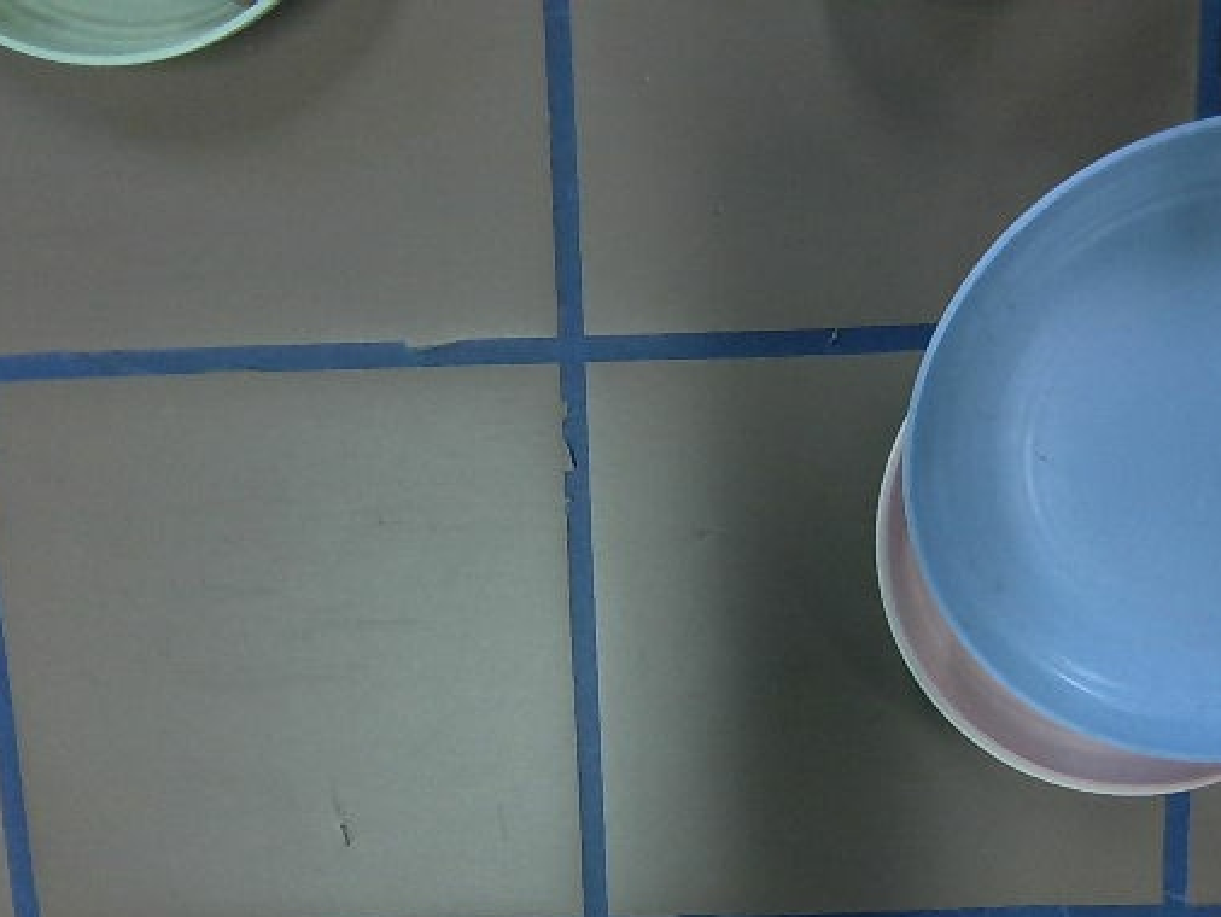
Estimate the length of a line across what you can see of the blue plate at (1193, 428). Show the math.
True size ≈ 20.5 cm
Edges: (1192, 124), (1192, 758)
Size in the image = 758 - 124 = 634 px
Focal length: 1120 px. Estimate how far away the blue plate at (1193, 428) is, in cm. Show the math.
Depth = focal length × true size / size in the image = 1120 × 20.5 / 634 = 36.2 cm
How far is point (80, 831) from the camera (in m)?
0.474
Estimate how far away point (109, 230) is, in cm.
43.3
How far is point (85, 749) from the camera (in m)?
0.468
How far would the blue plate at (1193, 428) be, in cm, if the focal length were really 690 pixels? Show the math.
Depth = focal length × true size / size in the image = 690 × 20.5 / 634 = 22.3 cm
